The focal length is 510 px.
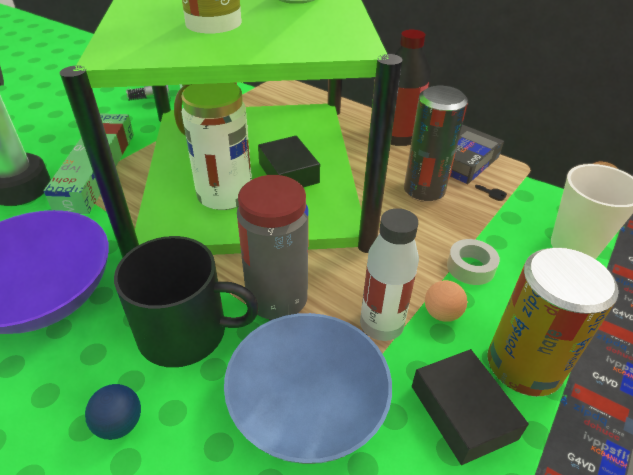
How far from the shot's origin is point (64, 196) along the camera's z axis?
59.8 centimetres

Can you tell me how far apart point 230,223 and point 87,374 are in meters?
0.220

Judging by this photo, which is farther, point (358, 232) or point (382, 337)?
point (358, 232)

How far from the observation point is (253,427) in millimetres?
404

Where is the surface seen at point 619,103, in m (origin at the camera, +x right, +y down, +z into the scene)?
(0.518, -0.230, 0.895)

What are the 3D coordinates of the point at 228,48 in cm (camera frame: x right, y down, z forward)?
(-7.8, -16.7, 44.7)

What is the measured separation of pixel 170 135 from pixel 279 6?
0.905 ft

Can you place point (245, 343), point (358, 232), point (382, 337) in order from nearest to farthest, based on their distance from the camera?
point (245, 343)
point (382, 337)
point (358, 232)

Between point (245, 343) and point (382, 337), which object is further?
point (382, 337)

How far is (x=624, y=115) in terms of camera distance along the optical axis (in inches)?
35.48

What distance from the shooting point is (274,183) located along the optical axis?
441mm

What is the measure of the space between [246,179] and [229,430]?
283 mm

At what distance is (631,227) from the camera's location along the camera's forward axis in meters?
1.550

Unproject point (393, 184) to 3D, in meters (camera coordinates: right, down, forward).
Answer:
(0.100, -0.069, 0.671)

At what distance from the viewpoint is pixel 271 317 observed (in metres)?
0.494

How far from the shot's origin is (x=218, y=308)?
46.0 cm

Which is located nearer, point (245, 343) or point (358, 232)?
point (245, 343)

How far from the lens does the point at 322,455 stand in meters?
0.387

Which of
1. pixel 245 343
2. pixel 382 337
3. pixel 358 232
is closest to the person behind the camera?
pixel 245 343

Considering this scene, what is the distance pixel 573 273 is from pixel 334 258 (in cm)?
24.8

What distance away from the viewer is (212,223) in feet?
1.917

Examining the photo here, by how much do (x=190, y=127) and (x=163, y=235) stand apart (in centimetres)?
12.6
